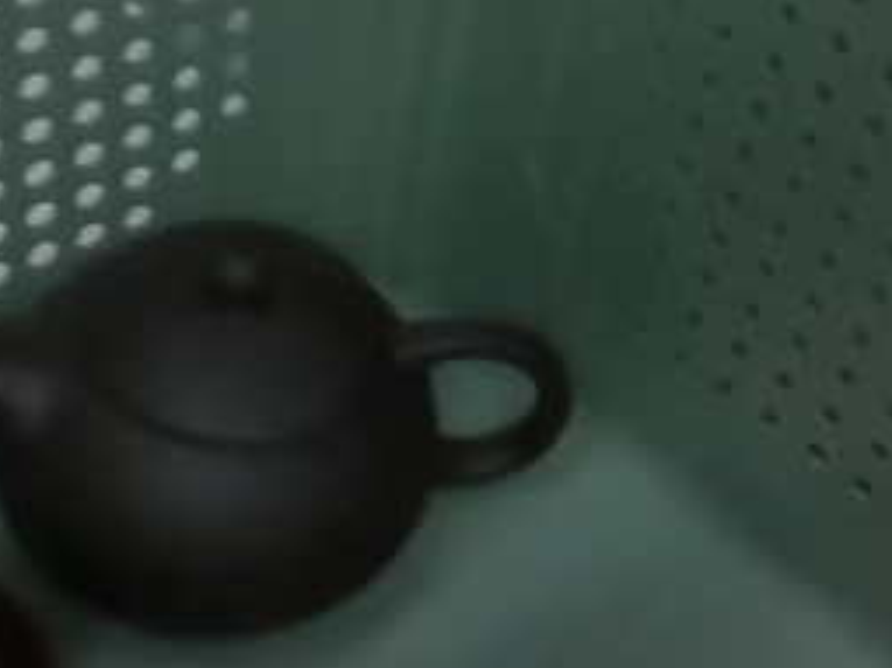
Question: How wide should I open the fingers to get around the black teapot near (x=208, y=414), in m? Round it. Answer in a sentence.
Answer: The black teapot near (x=208, y=414) is approximately 0.08 meters in width.

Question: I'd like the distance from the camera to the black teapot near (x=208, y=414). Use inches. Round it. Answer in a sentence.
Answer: The camera sees the black teapot near (x=208, y=414) at a depth of 14 inches.

